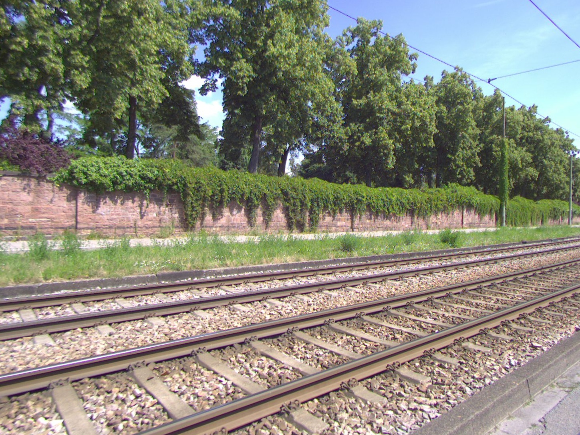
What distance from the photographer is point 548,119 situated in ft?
180

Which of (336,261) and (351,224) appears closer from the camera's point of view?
(336,261)

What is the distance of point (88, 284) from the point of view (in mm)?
6965

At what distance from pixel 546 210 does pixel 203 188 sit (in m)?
47.3

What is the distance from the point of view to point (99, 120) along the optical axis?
17474 millimetres

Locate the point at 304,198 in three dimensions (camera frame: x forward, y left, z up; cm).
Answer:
(2069, -73, 96)

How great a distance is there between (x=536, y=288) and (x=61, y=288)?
9137mm

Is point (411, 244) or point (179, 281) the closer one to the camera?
point (179, 281)

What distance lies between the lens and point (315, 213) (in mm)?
21359

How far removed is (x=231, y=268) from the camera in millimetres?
8793

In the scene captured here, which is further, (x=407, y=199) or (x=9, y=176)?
(x=407, y=199)

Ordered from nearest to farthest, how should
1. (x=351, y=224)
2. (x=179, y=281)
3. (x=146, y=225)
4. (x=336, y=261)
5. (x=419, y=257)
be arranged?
(x=179, y=281), (x=336, y=261), (x=419, y=257), (x=146, y=225), (x=351, y=224)

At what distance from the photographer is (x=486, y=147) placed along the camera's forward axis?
46452mm

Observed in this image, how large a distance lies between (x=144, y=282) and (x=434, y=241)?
40.4 feet

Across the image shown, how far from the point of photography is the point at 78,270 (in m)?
7.29

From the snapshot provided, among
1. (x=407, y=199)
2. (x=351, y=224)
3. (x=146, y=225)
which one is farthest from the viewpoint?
(x=407, y=199)

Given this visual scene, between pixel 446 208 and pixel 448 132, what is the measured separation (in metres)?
10.2

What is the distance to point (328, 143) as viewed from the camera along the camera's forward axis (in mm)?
29457

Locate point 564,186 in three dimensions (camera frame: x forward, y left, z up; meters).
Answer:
(62.47, -43.09, 4.73)

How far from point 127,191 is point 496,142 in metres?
42.9

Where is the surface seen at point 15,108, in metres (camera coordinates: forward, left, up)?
(13.16, 9.12, 3.48)

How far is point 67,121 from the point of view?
43672mm

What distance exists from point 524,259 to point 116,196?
46.7 ft
